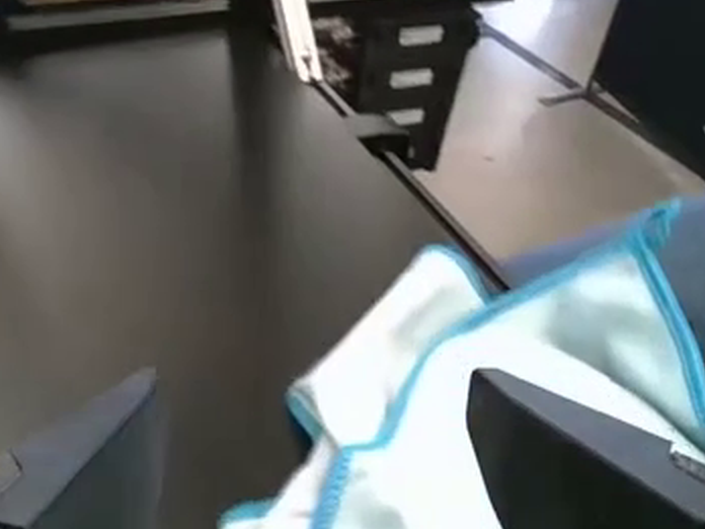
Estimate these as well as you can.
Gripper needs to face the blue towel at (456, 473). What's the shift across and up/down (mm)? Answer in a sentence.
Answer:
The move is 56 millimeters right and 75 millimeters down.
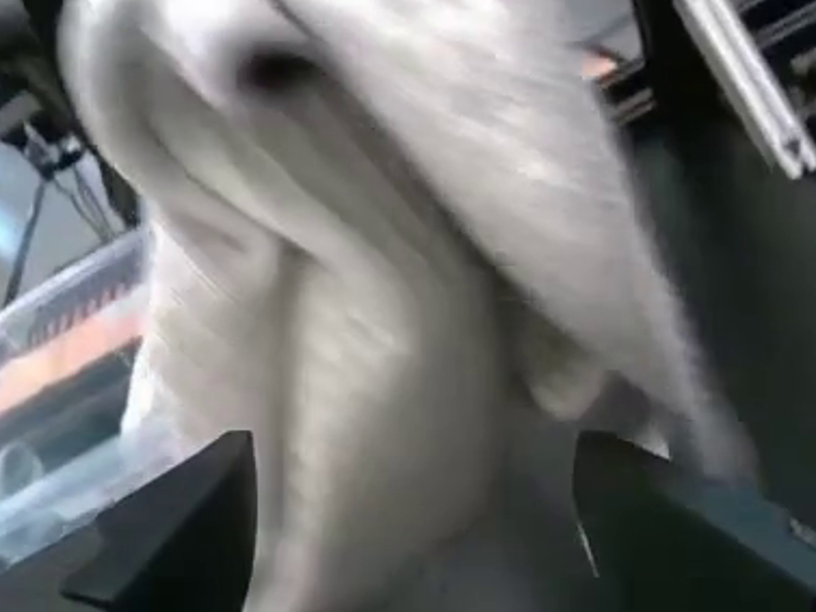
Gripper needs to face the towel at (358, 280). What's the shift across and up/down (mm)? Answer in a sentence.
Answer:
The move is 11 millimeters left and 31 millimeters up.
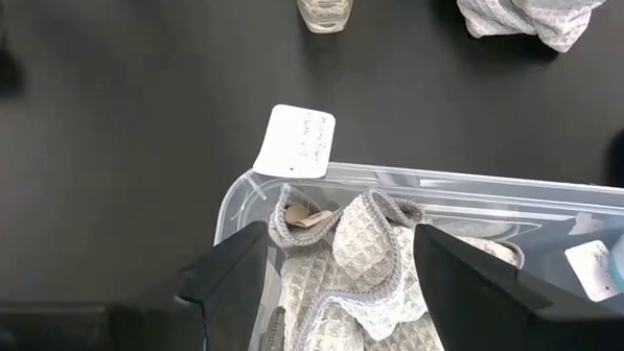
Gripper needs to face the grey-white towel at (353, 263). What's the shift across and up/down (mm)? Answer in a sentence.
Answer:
The move is 7 millimeters right and 32 millimeters down.
